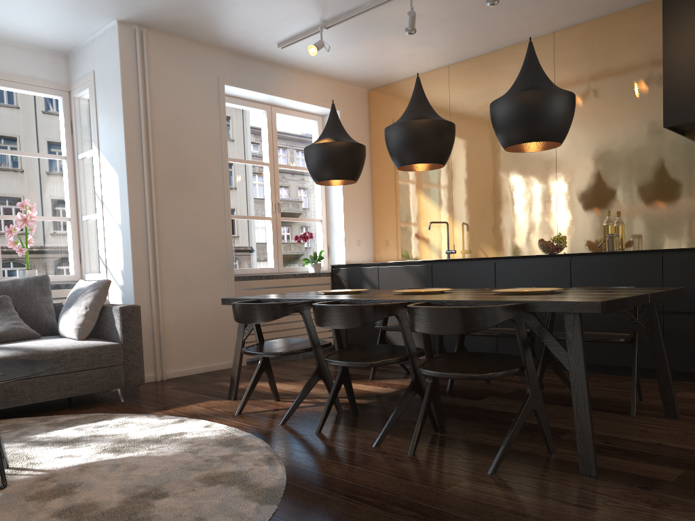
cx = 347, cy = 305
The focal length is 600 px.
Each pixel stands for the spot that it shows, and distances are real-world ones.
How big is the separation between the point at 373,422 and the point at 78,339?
2.11 meters

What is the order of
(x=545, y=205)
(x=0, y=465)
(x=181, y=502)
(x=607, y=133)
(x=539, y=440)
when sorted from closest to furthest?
(x=181, y=502) → (x=0, y=465) → (x=539, y=440) → (x=607, y=133) → (x=545, y=205)

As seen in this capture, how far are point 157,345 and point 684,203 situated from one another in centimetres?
421

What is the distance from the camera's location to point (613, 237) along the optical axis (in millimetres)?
4607

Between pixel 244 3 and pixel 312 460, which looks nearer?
pixel 312 460

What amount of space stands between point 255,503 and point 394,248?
4.62 m

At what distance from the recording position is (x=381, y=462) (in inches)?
102

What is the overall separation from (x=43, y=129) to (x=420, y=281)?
172 feet

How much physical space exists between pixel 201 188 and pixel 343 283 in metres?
1.73

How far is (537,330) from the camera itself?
253 cm

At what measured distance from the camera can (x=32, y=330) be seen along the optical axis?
4.10m

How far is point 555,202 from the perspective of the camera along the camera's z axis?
5.21 metres

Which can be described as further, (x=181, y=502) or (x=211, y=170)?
(x=211, y=170)

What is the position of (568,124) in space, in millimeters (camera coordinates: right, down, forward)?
(1066, -874, 2896)

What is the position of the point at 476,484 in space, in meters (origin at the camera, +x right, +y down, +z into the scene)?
(0.49, 0.68, 2.28)

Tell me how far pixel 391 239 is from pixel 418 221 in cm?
41

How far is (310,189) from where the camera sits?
203 ft

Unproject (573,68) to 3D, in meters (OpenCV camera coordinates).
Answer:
(1.89, -1.99, 5.03)

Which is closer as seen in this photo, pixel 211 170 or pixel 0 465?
pixel 0 465

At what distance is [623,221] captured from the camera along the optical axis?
4834 mm

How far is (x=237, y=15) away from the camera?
4.56 metres

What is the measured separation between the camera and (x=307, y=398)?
12.9ft

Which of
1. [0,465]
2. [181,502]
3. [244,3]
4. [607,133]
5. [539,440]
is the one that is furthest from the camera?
[607,133]
